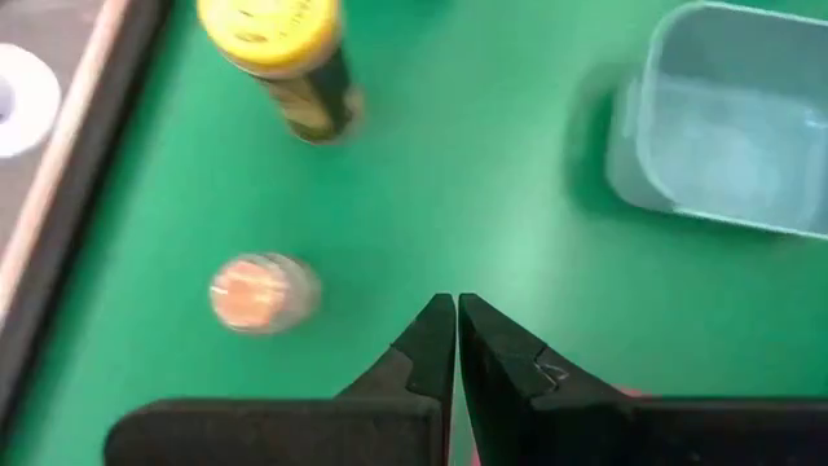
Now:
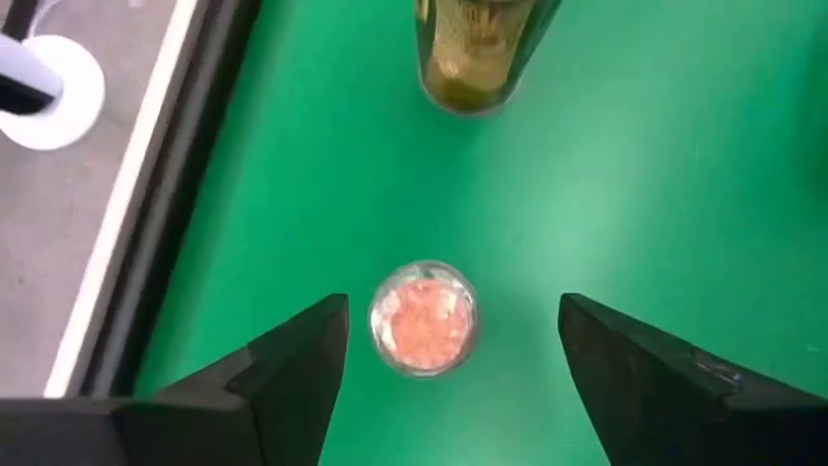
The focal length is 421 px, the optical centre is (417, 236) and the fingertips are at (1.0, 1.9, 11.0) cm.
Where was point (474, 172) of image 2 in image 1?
[324, 185]
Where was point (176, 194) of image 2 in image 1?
[84, 201]
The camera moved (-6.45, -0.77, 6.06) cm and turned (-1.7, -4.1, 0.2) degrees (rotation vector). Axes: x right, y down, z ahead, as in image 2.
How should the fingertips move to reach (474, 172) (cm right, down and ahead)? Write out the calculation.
Same point in image 1: (324, 185)
Lens distortion: small
Without the rotation = (324, 185) rotated by (1.7, 4.1, -0.2) degrees = (355, 173)
Shift in x = 355 − 474 = -119 px
Pixels from centre = 355 − 417 = -62 px
Depth = (focal length × move right − pixels from centre × move ahead) / shift = (421 × (-6.45) − (-62) × 6.06) / (-119) = (-2715.45 − (-375.72)) / (-119) = -2339.73 / (-119) = 19.7 cm
Right of the camera = (x − centre x) × depth / focal length = (474 − 417) × 19.7 / 421 = 2.7 cm
Down from the camera = (y − centre y) × depth / focal length = (172 − 236) × 19.7 / 421 = -3.0 cm
Offset = (right, down, depth) − fingertips = (2.7, -3.0, 19.7) − (1.0, 1.9, 11.0) = (1.7, -4.9, 8.7) cm
Would closing now pinch that exact spot? no
